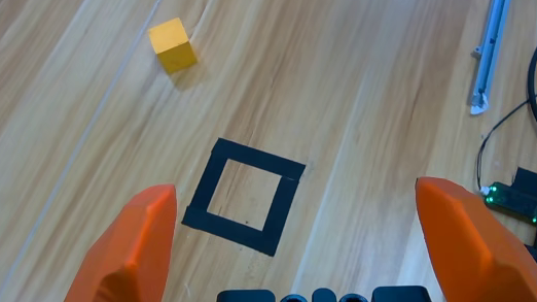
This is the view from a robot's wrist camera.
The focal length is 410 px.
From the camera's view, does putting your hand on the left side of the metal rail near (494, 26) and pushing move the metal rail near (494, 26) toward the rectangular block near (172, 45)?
no
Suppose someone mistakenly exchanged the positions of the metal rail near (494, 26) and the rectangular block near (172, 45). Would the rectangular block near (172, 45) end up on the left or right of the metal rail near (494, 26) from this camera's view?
right
